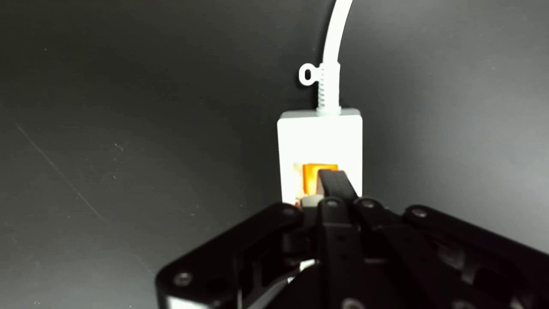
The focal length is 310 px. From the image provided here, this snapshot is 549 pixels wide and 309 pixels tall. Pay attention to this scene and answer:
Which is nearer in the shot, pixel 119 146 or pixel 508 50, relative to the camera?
pixel 508 50

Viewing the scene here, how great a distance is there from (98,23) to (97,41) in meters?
0.013

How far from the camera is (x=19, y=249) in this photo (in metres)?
0.299

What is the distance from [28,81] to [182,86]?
13.0 centimetres

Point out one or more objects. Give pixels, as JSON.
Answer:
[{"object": "orange switch", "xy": [309, 180]}]

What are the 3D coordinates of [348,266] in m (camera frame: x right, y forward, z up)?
(0.019, 0.083, -0.029)

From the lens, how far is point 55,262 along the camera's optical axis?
0.297 metres

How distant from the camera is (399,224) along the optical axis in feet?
0.350

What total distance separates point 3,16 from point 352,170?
0.925 feet

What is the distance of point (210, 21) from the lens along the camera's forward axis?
21.5cm

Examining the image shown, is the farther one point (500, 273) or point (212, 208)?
point (212, 208)

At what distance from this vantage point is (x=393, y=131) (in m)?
0.214

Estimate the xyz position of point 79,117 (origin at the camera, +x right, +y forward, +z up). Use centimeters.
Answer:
(-15.7, 25.1, 3.1)

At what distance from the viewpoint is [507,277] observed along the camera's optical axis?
96 mm

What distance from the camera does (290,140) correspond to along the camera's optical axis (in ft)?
0.632

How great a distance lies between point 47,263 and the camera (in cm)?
29.8

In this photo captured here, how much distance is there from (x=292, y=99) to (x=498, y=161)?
5.60 inches

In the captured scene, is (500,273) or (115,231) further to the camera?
(115,231)
